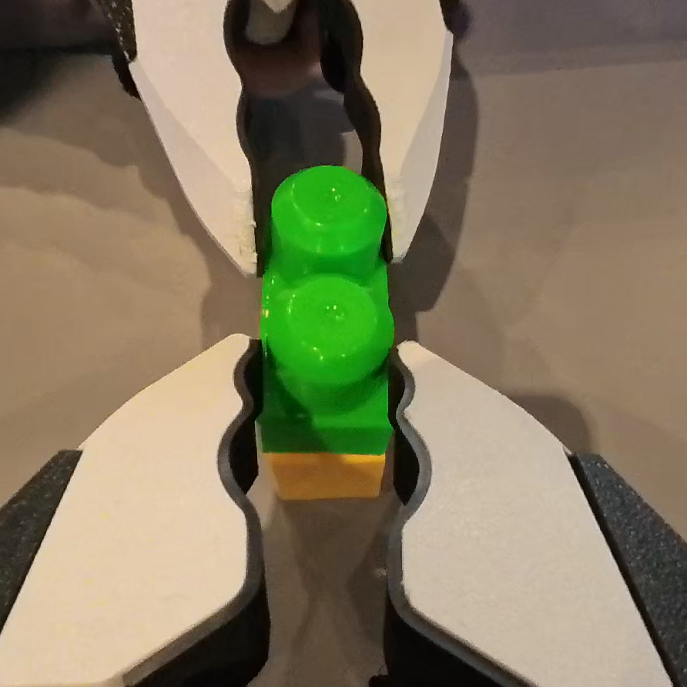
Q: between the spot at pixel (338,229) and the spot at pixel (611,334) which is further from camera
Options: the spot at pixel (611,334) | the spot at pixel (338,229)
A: the spot at pixel (611,334)
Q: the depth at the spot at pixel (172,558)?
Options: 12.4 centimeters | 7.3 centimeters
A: 7.3 centimeters
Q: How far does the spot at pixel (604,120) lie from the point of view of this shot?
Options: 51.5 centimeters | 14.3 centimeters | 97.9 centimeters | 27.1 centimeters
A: 27.1 centimeters
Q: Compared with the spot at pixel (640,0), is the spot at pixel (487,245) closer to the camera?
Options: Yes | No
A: Yes
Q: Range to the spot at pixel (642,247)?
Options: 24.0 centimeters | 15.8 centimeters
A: 24.0 centimeters
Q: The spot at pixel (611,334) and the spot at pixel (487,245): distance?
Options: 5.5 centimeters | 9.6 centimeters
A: 5.5 centimeters
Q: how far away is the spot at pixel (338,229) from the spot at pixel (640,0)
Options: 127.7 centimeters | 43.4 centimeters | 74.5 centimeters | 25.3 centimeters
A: 25.3 centimeters
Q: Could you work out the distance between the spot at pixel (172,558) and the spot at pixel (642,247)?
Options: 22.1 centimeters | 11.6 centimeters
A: 22.1 centimeters
